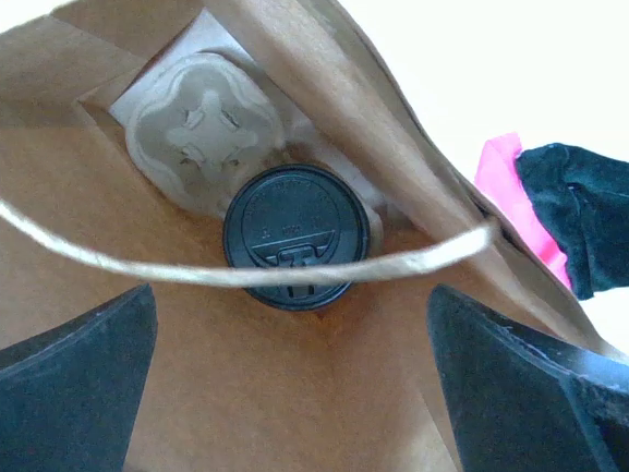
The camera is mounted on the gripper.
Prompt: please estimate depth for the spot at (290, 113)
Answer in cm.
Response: 39.8

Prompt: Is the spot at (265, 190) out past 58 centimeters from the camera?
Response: No.

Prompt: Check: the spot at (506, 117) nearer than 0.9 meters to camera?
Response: Yes.

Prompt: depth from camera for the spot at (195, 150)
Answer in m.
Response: 0.390

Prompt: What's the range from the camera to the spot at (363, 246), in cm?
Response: 29.4

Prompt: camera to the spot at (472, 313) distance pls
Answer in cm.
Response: 11.5

